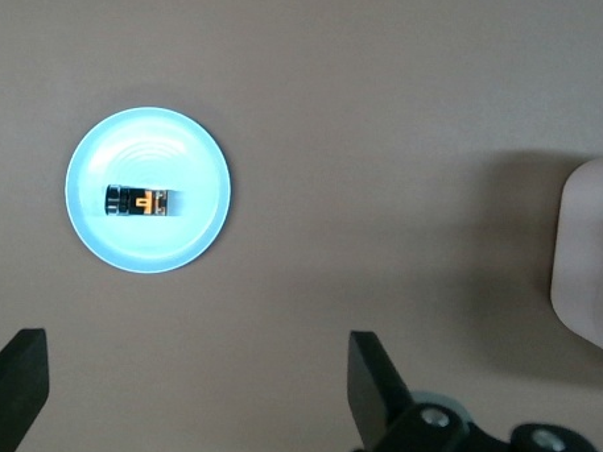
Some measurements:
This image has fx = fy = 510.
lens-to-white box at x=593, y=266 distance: 47 centimeters
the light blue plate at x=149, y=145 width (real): 19 centimeters
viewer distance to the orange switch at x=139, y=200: 55 centimeters
